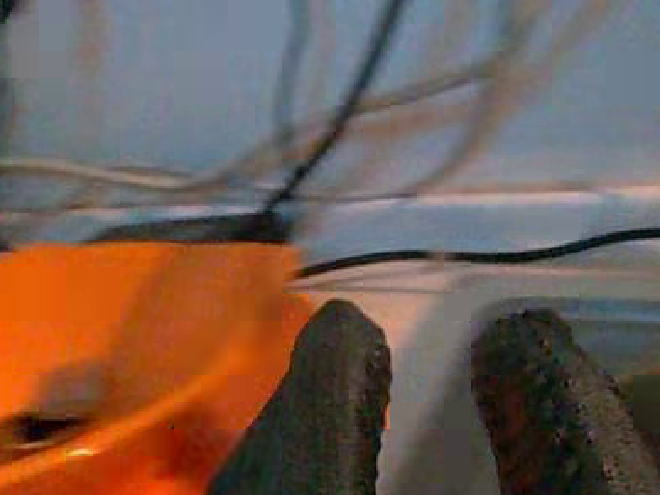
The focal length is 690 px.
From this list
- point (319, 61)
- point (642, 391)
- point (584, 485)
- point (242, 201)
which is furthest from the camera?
point (242, 201)

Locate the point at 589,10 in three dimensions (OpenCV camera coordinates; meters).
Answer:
(0.119, -0.108, 0.307)

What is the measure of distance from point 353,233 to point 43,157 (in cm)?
24.0

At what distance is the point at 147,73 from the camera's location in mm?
428

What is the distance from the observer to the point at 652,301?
11.85 inches

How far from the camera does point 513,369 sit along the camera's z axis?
0.277ft

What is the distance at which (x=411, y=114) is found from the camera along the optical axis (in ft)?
1.199

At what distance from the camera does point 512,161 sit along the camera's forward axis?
0.365 m

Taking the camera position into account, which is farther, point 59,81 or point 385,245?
point 59,81

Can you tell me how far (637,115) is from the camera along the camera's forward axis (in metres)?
0.326

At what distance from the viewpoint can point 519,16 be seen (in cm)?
31.8

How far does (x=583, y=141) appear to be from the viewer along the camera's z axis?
1.129 ft

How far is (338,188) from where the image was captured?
0.405 metres

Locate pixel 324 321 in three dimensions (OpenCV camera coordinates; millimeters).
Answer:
(-1, 10, 96)

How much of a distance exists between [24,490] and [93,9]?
33.7 centimetres

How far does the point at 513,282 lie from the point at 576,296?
1.42 inches

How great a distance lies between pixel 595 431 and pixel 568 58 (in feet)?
0.959

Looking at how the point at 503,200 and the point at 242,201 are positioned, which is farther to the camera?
the point at 242,201

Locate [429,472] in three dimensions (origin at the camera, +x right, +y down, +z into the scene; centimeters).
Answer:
(3.4, 7.7, 22.7)

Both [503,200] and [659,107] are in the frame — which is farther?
[503,200]

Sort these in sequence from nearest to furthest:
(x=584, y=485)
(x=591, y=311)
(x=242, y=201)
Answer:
(x=584, y=485)
(x=591, y=311)
(x=242, y=201)

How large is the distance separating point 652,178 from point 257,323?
235 mm

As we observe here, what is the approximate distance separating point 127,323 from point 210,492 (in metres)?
0.247
